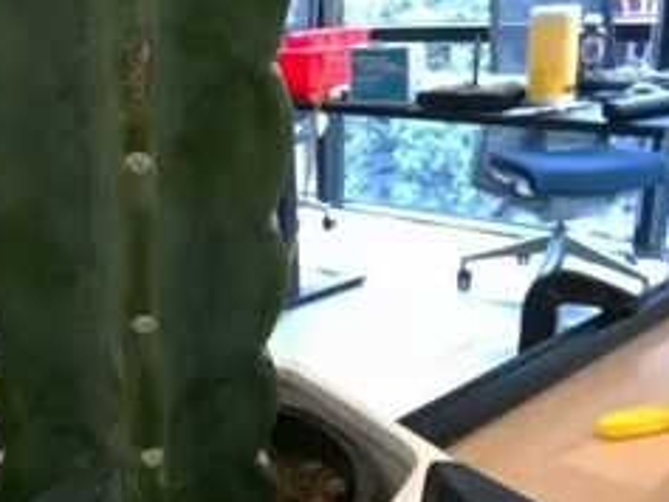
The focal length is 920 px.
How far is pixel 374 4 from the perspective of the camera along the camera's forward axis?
3.999 meters

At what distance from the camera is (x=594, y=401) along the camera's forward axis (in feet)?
1.875

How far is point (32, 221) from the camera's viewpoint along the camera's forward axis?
176 mm

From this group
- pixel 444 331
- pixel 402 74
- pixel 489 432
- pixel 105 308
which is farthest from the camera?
pixel 444 331

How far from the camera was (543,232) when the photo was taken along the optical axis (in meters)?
3.540

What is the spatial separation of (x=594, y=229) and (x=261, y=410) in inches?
127.56

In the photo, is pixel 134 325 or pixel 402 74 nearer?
pixel 134 325

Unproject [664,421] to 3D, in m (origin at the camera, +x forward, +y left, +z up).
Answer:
(0.539, -0.183, -0.098)

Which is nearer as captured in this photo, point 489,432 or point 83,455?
point 83,455

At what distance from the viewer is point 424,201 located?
151.51 inches

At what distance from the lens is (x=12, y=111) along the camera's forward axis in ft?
0.563

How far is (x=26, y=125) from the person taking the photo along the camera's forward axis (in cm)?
17.2

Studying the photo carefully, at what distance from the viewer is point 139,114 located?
16.9 centimetres

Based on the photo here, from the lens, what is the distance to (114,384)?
0.180m

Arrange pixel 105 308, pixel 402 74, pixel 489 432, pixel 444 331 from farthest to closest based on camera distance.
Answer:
pixel 444 331
pixel 402 74
pixel 489 432
pixel 105 308

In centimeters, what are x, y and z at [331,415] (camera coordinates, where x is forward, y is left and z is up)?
(24.9, 0.1, -4.5)

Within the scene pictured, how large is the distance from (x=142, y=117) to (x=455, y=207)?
11.966ft

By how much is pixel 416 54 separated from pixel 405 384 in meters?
0.856

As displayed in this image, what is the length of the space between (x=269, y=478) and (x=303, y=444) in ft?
0.133

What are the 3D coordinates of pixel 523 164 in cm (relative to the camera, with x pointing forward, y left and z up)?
(302.5, -57.1, 25.8)

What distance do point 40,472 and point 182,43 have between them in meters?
0.094

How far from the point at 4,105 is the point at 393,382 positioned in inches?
94.27

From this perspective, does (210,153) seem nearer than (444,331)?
Yes
